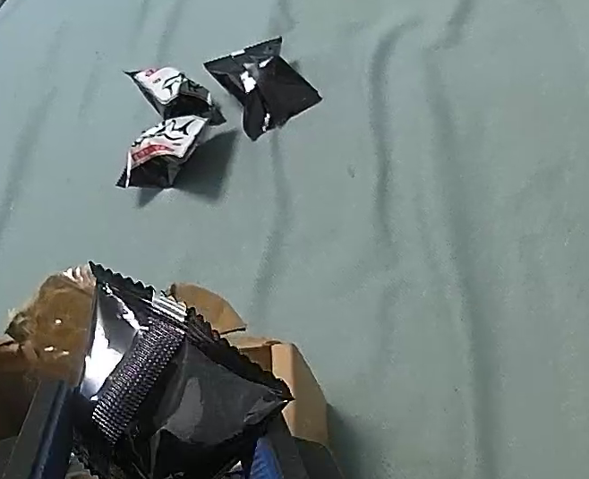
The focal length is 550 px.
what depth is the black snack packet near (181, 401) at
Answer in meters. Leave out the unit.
0.114
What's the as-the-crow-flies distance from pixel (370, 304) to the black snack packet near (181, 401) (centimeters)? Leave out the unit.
16.2
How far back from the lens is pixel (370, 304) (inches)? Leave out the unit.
10.4
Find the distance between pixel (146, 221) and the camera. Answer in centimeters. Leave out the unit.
33.2
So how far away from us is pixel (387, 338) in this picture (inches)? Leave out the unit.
9.9
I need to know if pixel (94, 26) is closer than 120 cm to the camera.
Yes
